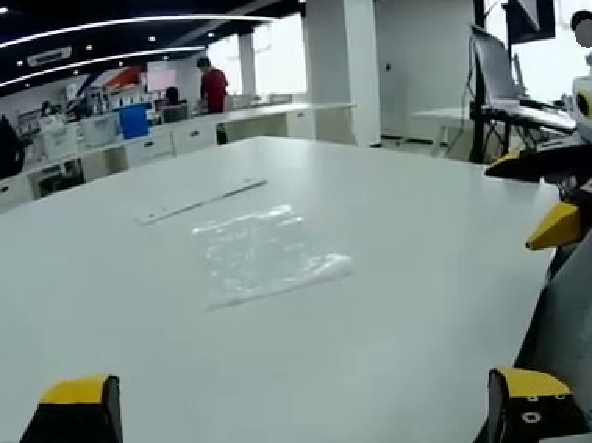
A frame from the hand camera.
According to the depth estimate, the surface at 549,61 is 10 ft from the camera.
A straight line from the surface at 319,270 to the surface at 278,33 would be 20 ft long.
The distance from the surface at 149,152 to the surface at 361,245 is 8 ft.
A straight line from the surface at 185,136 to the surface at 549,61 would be 14 ft long.
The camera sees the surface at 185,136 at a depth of 8 ft.
